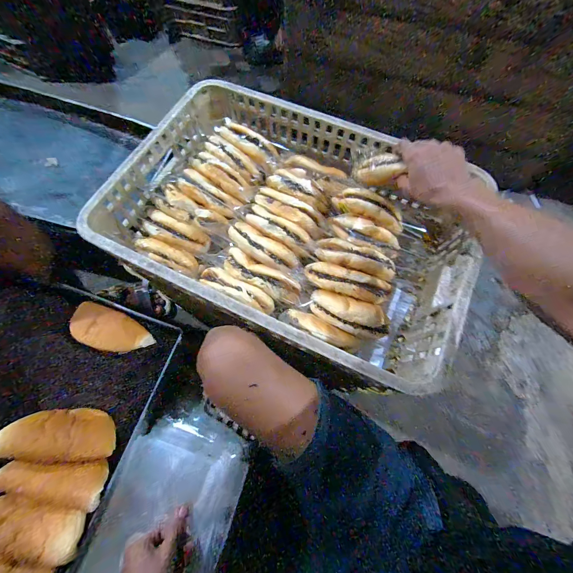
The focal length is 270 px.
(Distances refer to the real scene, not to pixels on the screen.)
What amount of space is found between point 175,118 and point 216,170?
122mm

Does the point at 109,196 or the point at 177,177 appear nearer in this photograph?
the point at 109,196

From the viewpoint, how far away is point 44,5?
3.217 feet

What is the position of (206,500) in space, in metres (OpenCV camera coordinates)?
(-0.120, 0.323, 0.413)

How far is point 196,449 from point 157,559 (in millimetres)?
129

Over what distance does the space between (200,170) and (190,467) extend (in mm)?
528

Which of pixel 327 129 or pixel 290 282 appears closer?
pixel 290 282

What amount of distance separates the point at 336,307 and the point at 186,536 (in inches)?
15.63

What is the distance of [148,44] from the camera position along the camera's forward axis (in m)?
1.146

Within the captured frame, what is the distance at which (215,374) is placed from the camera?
338mm

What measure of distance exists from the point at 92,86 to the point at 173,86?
32.6cm

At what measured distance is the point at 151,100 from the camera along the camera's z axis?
124.5cm

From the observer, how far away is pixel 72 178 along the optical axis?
75.9 centimetres

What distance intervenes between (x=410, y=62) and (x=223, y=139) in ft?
1.168

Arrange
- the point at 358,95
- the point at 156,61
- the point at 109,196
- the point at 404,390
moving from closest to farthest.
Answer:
the point at 404,390, the point at 109,196, the point at 358,95, the point at 156,61

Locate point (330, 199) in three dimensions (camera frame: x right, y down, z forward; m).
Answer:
(0.091, -0.180, 0.569)

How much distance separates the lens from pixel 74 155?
2.575 ft

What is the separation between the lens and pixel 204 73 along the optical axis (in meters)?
1.231

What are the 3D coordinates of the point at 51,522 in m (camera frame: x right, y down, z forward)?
(-0.307, 0.308, 0.358)

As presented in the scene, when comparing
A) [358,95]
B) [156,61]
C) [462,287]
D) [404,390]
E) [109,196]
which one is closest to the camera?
[404,390]

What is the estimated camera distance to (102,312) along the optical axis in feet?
1.592

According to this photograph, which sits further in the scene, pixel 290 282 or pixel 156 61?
pixel 156 61

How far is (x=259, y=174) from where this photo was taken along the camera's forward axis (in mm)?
583
